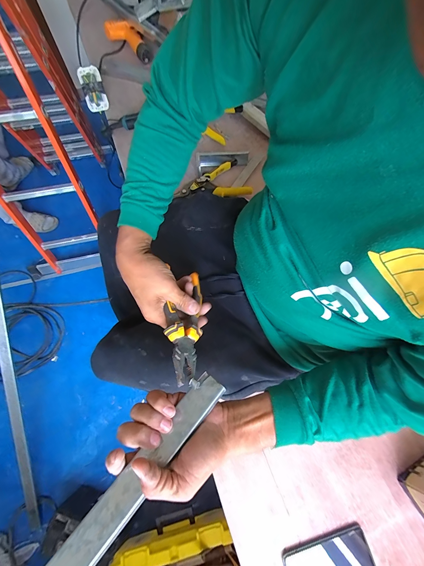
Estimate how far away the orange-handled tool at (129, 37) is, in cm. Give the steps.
Opposite edges: (105, 22), (153, 56)
Actual size across the line of sight: about 21.2 cm
Apparent size = sqrt((153 - 105)^2 + (56 - 22)^2) = 59 px
Focal length: about 240 px
Depth = focal length * actual size / apparent size = 240 * 21.2 / 59 = 86.2 cm
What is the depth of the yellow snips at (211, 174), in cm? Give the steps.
Opposite edges: (190, 190), (235, 159)
Actual size across the line of sight: about 16.0 cm
Apparent size = sqrt((235 - 190)^2 + (190 - 159)^2) = 55 px
Depth = focal length * actual size / apparent size = 240 * 16.0 / 55 = 69.8 cm
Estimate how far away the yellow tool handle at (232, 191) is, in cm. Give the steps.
Opposite edges: (212, 192), (253, 191)
Actual size across the line of sight: about 11.5 cm
Apparent size = sqrt((253 - 212)^2 + (192 - 191)^2) = 41 px
Depth = focal length * actual size / apparent size = 240 * 11.5 / 41 = 67.3 cm
